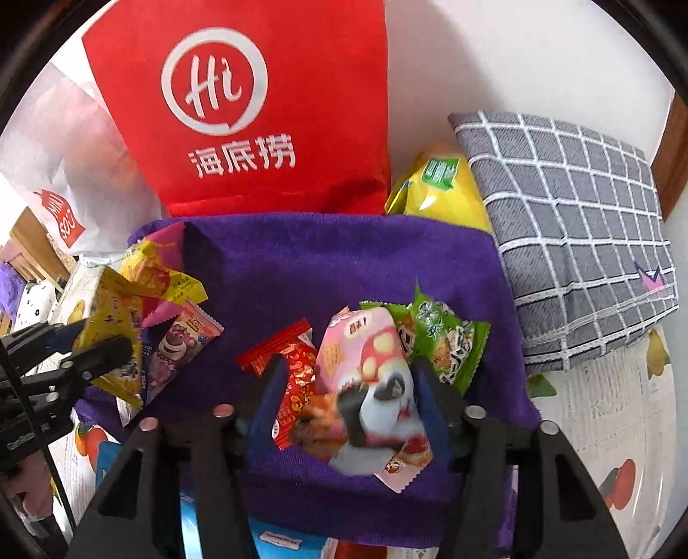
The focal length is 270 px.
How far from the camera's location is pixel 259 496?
0.12 m

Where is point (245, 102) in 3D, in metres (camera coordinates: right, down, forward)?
(-0.067, -0.123, 0.129)

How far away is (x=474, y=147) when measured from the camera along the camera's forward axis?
0.597 feet

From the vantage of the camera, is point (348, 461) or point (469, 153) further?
point (469, 153)

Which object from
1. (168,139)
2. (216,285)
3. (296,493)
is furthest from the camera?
(216,285)

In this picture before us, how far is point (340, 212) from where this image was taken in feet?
0.69

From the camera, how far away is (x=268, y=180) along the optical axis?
0.19 meters

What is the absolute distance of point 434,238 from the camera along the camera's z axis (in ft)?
0.62

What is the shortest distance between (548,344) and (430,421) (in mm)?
118

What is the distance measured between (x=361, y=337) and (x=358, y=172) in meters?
0.13

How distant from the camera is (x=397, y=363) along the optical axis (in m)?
0.10

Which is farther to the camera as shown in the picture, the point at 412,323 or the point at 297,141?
the point at 297,141

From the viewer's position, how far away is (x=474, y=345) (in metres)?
0.15

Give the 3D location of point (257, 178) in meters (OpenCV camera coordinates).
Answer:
(-0.073, -0.091, 0.187)

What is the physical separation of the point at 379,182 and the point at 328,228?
0.05 metres

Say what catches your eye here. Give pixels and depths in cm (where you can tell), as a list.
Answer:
- red packet (293,374)
- pink packet (370,387): 9.5 cm
- green packet (447,340): 13.7 cm

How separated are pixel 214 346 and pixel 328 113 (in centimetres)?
18.5

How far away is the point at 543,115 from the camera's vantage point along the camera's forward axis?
0.633ft
